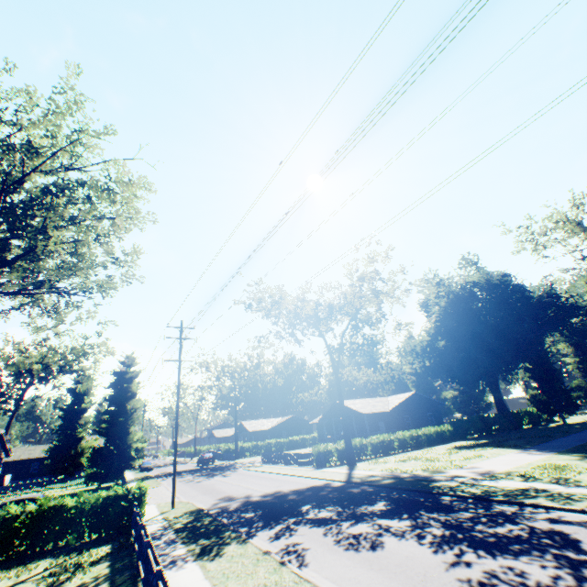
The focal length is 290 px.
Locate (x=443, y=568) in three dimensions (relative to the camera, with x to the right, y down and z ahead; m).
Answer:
(3.68, 6.74, 7.20)

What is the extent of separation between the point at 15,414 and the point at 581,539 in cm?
5326

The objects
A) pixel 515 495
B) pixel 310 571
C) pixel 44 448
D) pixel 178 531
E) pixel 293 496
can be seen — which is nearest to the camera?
pixel 310 571

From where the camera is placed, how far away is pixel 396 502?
13.3 m

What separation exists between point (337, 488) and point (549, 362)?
42.9 m

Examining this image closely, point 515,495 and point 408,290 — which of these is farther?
point 408,290

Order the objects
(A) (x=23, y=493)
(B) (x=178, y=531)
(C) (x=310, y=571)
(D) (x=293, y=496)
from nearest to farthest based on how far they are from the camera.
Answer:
(C) (x=310, y=571), (B) (x=178, y=531), (D) (x=293, y=496), (A) (x=23, y=493)

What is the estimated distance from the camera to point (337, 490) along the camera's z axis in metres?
17.3

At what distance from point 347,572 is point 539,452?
21648 mm

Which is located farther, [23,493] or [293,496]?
[23,493]

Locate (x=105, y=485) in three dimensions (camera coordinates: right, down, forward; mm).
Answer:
(-23340, 23794, 36344)

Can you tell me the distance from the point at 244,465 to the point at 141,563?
33148 millimetres

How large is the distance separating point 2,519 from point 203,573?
452 inches

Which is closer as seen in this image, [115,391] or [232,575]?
[232,575]

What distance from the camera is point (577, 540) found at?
7723mm

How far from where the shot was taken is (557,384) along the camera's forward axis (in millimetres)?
40969

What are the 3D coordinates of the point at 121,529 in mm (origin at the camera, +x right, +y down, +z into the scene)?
(-8569, 11769, 14625)

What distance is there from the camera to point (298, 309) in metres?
32.6

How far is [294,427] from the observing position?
6719 cm

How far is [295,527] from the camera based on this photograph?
11.6 meters

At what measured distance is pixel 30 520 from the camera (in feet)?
43.3

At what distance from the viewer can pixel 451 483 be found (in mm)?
14938

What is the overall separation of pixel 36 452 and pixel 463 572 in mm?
77246
